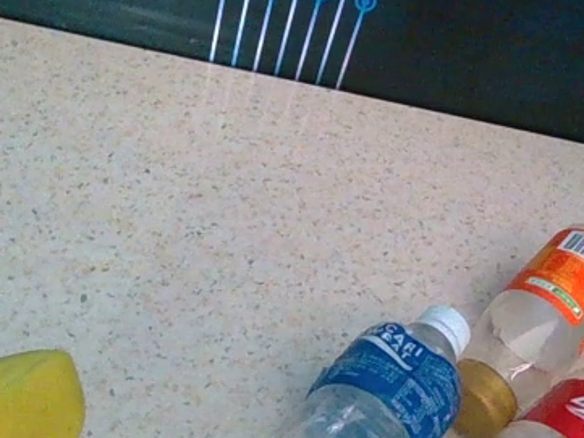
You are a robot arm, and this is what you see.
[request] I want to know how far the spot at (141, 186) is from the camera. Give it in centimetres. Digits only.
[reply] 41.7
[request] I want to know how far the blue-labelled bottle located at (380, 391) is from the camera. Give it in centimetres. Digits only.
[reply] 27.9
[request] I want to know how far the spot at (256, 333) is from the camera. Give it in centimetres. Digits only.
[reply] 36.1
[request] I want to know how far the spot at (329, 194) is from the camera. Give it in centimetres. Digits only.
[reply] 45.2
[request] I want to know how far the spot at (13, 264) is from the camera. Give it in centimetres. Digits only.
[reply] 35.9
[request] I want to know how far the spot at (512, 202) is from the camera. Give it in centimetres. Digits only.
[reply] 49.3
